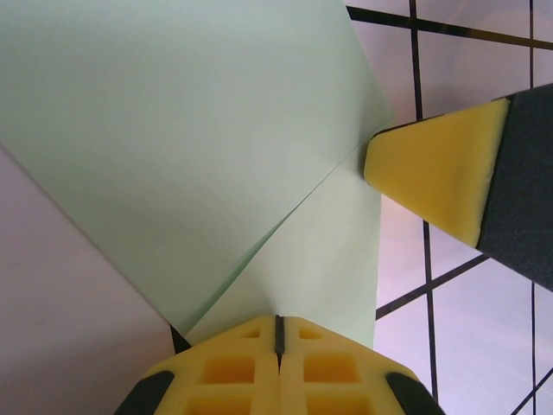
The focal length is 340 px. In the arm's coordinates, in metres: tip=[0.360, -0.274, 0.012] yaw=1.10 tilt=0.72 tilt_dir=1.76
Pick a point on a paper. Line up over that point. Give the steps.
Paper: at (177, 123)
Where the gripper would land: (272, 329)
Offset right in the image ≈ -0.027 m
Offset up in the image ≈ 0.053 m
Image right, in the arm's axes = (cos(yaw), sin(yaw)) = (cos(1.10), sin(1.10)) = (0.454, 0.891)
Image up, in the arm's axes = (-sin(yaw), cos(yaw)) = (-0.891, 0.454)
Move = offset right × image right + offset up × image up = -0.027 × (0.454, 0.891) + 0.053 × (-0.891, 0.454) = (-0.059, 0.000) m
Goal = tip + move = (0.360, -0.274) + (-0.059, 0.000) = (0.301, -0.274) m
Distance to move = √((-0.059)² + 0.000²) = 0.059 m
Lined up already (within 0.02 m)? 0.059 ≥ 0.02, so no
